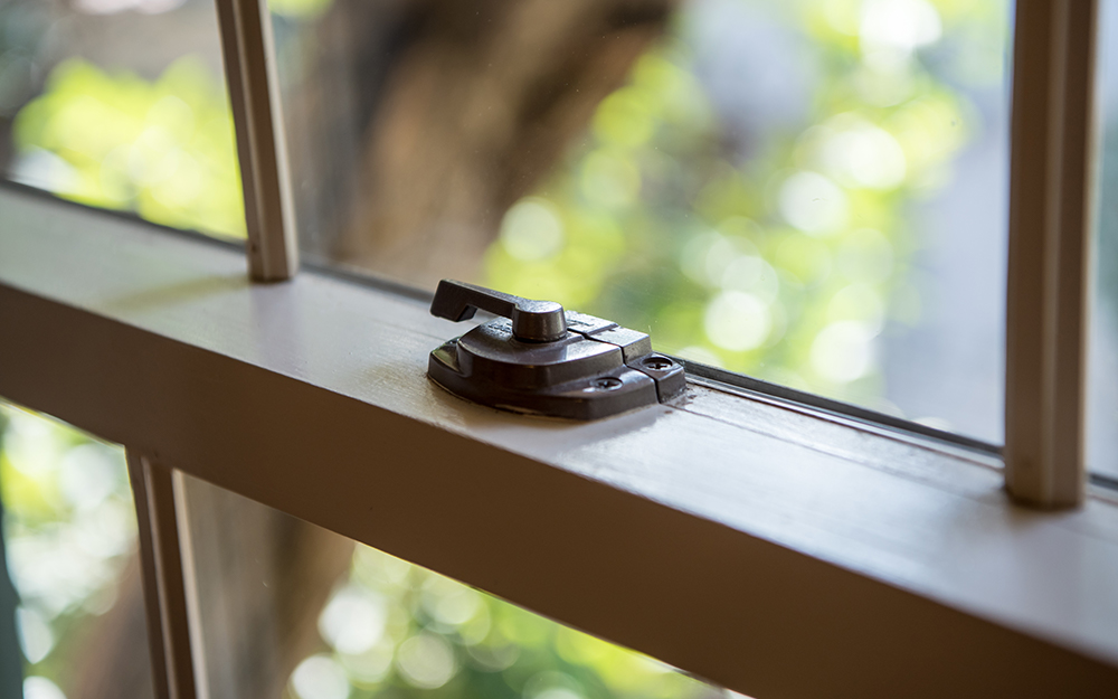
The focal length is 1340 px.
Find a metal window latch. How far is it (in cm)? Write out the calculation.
Location: (546, 358)
Opposite edges: (432, 313), (682, 387)
Size in the image = √((682 - 432)² + (387 - 313)²) = 261 px
Real size ≈ 6.3 cm
Depth = focal length × real size / size in the image = 1340 × 6.3 / 261 = 32.3 cm
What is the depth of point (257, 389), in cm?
34.5
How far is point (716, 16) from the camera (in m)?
0.336
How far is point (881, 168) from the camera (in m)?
0.341
